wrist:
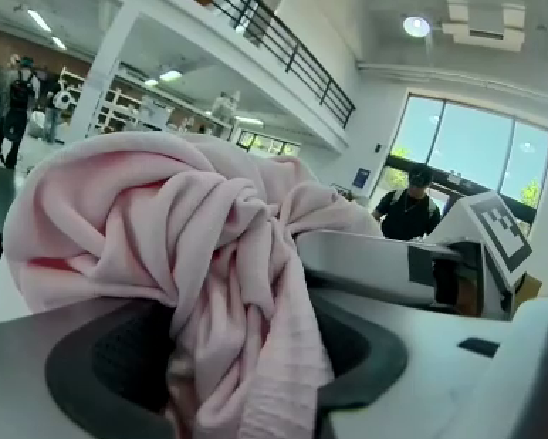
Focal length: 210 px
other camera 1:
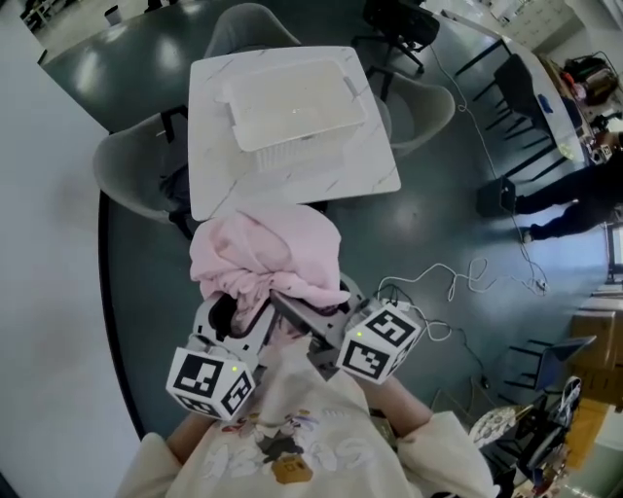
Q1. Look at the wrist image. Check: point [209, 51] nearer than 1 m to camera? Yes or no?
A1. no

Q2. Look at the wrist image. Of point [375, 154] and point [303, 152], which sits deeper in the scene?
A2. point [303, 152]

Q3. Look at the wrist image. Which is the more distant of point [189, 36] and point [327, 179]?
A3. point [327, 179]

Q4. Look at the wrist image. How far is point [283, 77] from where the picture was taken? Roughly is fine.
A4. 3.1 m

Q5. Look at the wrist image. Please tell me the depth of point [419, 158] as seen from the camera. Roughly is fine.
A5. 4.7 m

